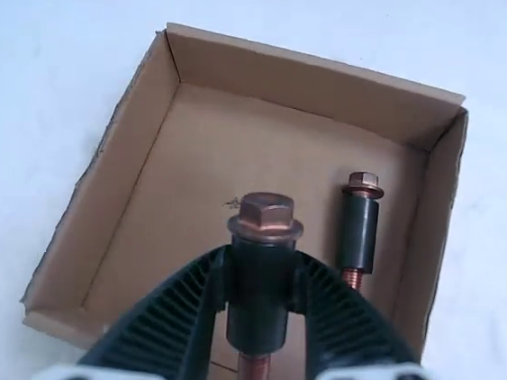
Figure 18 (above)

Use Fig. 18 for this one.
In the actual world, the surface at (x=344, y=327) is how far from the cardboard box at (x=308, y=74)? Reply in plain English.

6 inches or so.

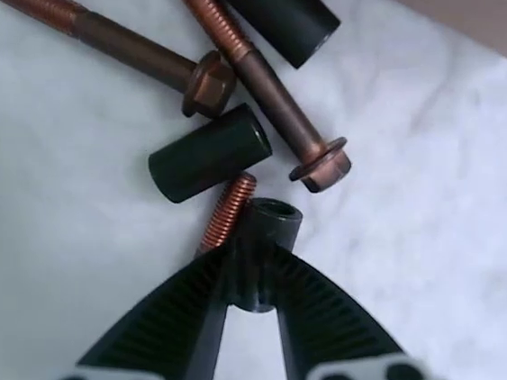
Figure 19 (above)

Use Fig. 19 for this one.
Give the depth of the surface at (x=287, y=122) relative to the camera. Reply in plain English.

Approximately 5 inches.

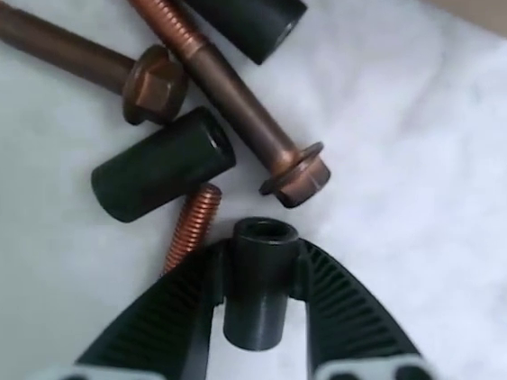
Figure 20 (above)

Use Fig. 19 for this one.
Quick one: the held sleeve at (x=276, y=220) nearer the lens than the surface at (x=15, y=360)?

Yes.

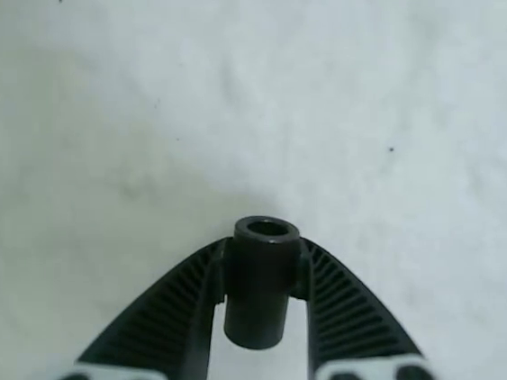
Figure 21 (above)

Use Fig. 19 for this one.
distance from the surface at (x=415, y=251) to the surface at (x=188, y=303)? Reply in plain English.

~3 inches

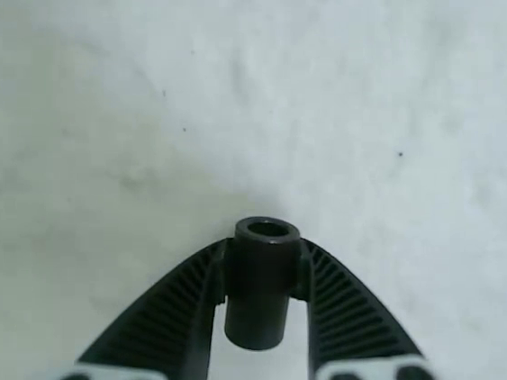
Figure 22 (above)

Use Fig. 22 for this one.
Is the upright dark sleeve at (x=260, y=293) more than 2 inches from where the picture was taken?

Yes.

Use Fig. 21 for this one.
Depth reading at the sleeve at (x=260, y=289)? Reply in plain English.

Depth: 4 inches.

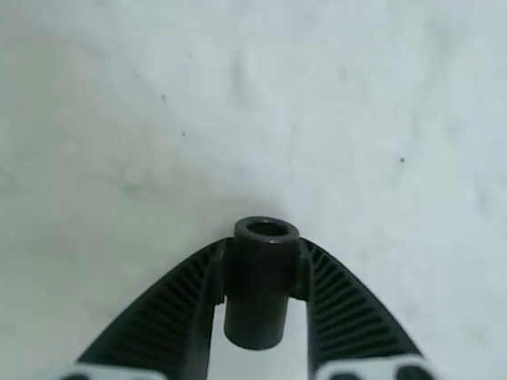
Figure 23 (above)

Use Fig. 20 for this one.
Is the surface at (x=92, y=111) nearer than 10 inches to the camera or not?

Yes.

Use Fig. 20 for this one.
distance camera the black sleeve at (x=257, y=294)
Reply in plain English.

It's about 4 inches away.

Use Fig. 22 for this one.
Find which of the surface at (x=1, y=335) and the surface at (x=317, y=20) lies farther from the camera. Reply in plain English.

The surface at (x=1, y=335) lies farther out.

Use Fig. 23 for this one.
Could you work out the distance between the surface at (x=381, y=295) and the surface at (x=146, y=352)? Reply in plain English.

Close to 3 inches.

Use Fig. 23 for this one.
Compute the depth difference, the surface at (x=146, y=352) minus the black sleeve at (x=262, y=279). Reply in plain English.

Just about -1 inch.

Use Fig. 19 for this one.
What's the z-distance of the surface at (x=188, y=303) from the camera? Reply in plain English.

Somewhere near 4 inches.

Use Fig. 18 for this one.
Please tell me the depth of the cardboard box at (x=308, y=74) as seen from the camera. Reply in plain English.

Roughly 8 inches from the viewpoint.

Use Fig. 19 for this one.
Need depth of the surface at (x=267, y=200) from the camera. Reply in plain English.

That's 5 inches.

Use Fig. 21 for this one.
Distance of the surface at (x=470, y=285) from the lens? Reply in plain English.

It's about 5 inches away.

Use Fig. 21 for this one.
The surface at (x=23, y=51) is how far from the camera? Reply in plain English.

5 inches, roughly.

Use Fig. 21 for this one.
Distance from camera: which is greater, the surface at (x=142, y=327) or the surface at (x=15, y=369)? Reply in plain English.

It would be the surface at (x=15, y=369).

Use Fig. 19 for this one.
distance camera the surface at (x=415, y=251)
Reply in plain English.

Approximately 5 inches.

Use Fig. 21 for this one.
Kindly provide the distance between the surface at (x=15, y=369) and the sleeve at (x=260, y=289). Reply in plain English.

Somewhere around 4 inches.

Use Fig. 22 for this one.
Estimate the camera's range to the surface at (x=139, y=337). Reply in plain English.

Somewhere near 3 inches.

